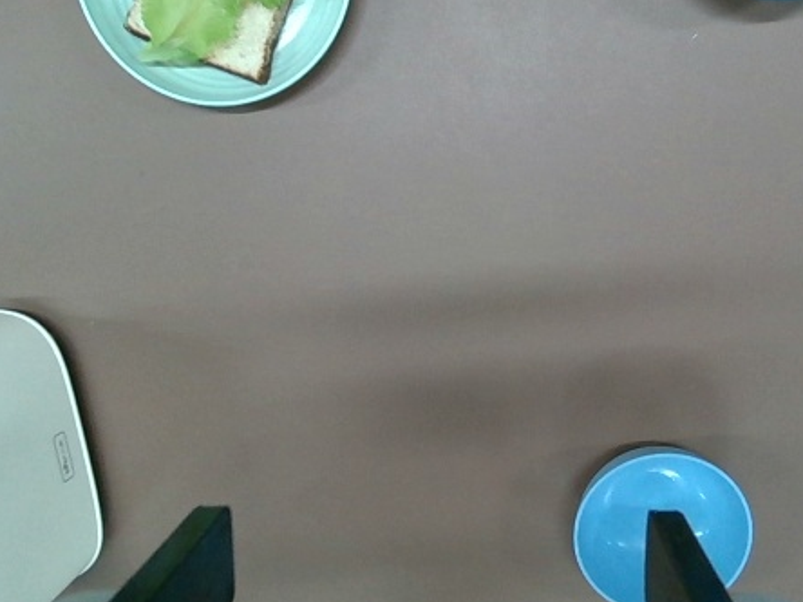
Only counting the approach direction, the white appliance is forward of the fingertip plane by 0.29 metres.
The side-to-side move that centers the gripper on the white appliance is 0.31 metres to the left.
